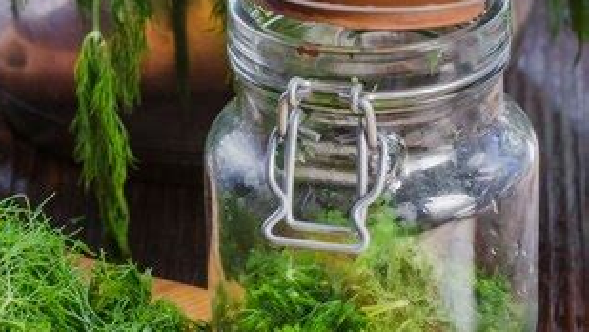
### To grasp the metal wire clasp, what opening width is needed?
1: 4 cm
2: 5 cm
1

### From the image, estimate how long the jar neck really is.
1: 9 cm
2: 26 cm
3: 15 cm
1

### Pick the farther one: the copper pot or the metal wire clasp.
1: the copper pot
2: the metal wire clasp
1

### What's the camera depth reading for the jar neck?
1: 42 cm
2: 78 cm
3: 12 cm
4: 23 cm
2

